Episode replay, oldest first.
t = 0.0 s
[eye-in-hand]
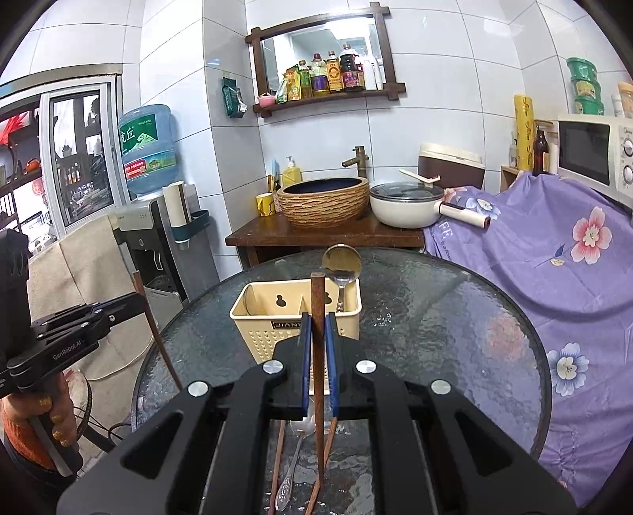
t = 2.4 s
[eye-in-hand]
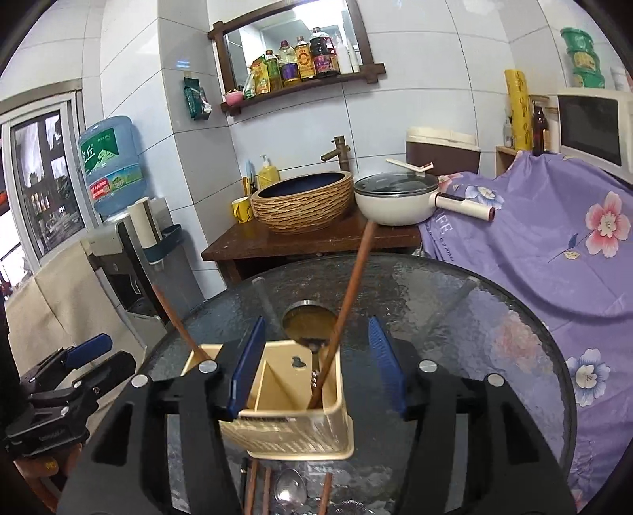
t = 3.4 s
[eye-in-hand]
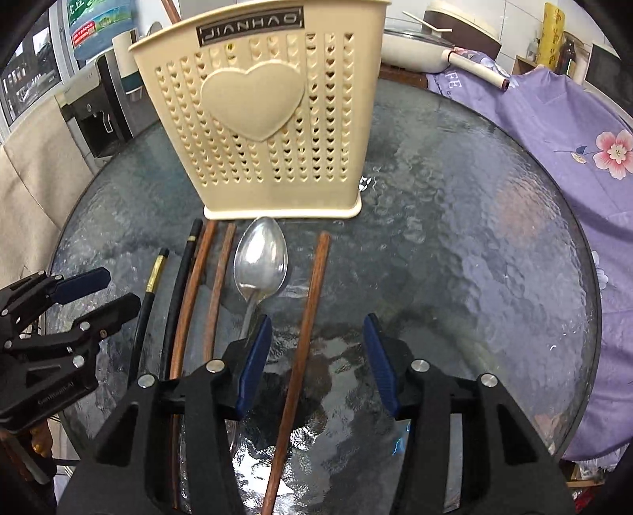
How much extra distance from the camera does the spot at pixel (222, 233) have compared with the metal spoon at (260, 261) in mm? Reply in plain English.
It's 39 millimeters farther away.
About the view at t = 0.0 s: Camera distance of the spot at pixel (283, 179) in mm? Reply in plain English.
The camera is 1228 millimeters from the spot at pixel (283, 179).
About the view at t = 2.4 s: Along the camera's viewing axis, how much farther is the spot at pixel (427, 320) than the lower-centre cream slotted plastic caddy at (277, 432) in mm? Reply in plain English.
I'd say 224 millimeters.
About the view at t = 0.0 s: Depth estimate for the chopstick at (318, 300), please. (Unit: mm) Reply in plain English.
Looks like 118 millimeters.
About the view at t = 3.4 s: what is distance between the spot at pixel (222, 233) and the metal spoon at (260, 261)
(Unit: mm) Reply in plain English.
roughly 61 millimeters
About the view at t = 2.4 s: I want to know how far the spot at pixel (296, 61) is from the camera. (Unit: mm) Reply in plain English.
Roughly 793 millimeters.
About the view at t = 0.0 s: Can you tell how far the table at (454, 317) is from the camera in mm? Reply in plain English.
Around 405 millimeters.
